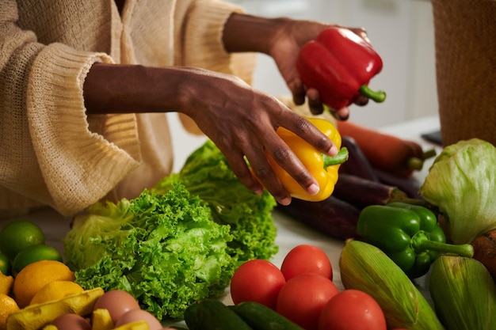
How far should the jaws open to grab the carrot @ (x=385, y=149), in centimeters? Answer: roughly 5.2 centimeters
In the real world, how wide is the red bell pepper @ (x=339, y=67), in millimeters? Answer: roughly 95 millimeters
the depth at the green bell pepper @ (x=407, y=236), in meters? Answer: roughly 1.111 meters
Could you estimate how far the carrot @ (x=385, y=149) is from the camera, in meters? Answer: roughly 1.457 meters
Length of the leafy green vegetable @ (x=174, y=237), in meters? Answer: roughly 0.233 meters
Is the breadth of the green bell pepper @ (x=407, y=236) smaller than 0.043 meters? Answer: no
